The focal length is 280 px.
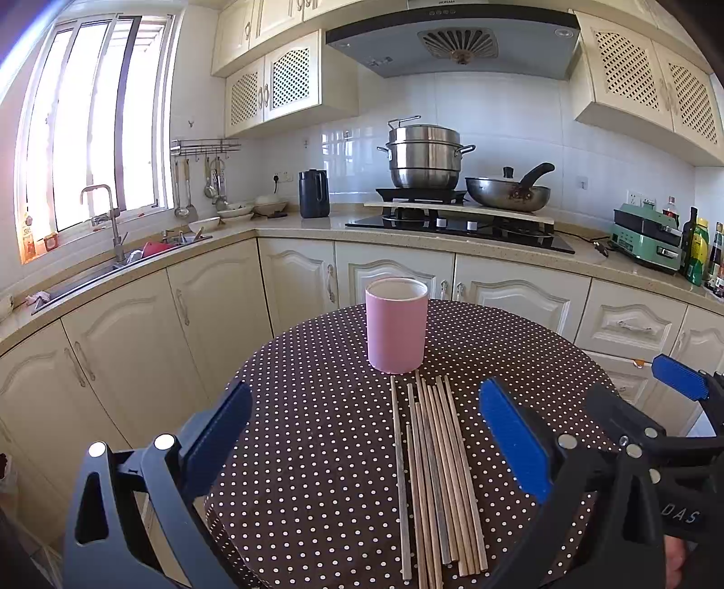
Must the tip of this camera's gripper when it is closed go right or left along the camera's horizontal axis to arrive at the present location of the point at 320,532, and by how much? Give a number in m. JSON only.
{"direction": "left", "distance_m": 0.037}

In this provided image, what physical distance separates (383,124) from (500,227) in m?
0.816

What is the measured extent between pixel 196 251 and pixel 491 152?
1.283 m

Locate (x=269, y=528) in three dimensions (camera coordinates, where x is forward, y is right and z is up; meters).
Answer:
(0.169, -0.081, -0.193)

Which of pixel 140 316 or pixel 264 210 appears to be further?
pixel 264 210

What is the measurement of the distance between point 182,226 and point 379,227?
1.087m

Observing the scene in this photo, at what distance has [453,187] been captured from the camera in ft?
3.084

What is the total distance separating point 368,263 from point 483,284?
1.212ft

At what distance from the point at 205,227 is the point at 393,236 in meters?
0.937

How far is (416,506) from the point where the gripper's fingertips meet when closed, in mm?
162

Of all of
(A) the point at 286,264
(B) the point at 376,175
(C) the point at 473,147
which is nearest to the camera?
(C) the point at 473,147

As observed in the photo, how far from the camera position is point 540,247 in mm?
681

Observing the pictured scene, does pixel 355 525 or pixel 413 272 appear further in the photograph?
pixel 413 272

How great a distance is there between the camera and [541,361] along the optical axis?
366 millimetres

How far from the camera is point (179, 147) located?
109.0 cm

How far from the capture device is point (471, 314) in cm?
51.8

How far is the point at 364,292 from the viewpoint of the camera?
0.951 metres

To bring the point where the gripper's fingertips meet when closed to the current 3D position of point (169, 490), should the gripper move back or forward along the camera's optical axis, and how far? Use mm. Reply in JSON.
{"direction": "back", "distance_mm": 86}

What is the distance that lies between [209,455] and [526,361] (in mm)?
427

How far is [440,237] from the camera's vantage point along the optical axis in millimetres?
761

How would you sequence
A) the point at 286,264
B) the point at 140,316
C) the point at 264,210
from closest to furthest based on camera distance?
the point at 140,316 < the point at 286,264 < the point at 264,210

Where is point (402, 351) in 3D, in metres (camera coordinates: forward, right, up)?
(0.360, 0.049, -0.064)

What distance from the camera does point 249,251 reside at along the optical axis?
3.544 feet

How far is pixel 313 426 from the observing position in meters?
0.286

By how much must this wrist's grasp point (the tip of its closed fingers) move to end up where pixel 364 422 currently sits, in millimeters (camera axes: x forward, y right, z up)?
(160, 0, -99)

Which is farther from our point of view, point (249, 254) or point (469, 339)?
point (249, 254)

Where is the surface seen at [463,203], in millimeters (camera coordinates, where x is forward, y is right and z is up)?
(995, 385, 387)
